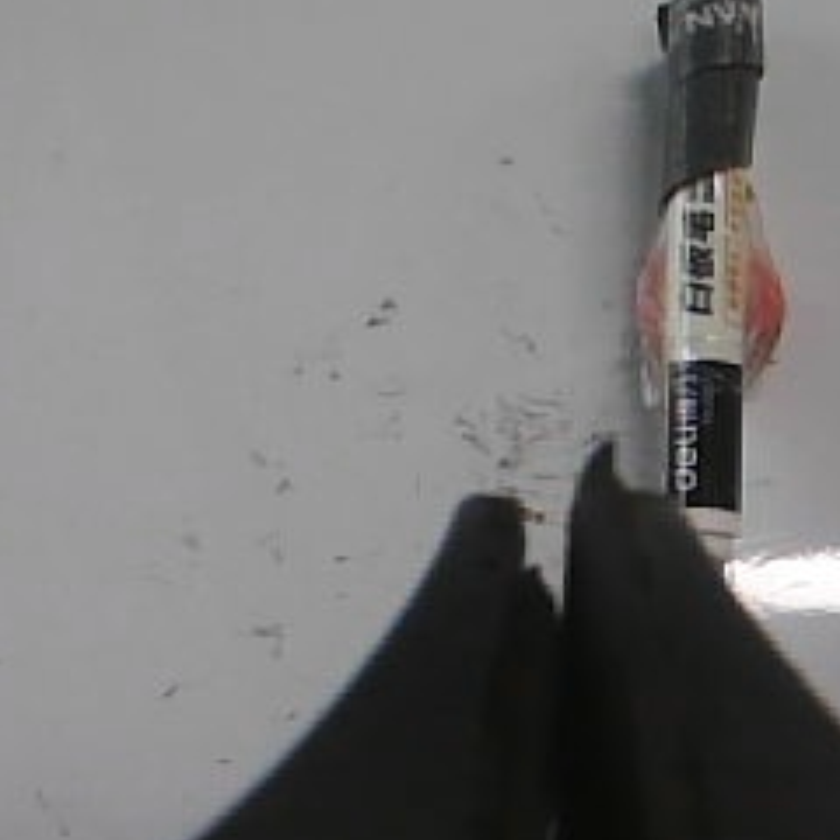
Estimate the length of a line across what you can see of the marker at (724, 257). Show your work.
True span ≈ 2.5 cm
Endpoints: (650, 252), (772, 261)
Span in pixels = √((772 - 650)² + (261 - 252)²) = 122 px
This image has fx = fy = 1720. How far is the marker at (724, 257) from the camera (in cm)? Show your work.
Distance = focal length × true span / span in pixels = 1720 × 2.5 / 122 = 35.2 cm
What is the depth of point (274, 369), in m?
0.354
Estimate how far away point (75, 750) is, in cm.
33.5
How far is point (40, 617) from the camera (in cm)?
34.2
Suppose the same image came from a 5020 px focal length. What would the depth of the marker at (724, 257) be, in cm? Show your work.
Distance = focal length × true span / span in pixels = 5020 × 2.5 / 122 = 102.9 cm
